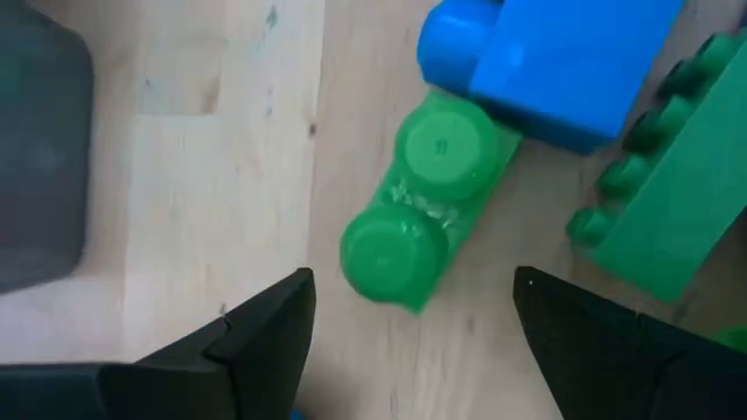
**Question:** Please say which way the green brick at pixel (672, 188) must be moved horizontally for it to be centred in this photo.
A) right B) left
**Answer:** B

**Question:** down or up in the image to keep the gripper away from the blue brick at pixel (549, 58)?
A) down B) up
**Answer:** A

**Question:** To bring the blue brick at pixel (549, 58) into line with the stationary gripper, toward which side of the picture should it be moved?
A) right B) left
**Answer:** B

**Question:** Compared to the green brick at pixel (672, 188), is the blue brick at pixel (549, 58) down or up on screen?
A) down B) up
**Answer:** B

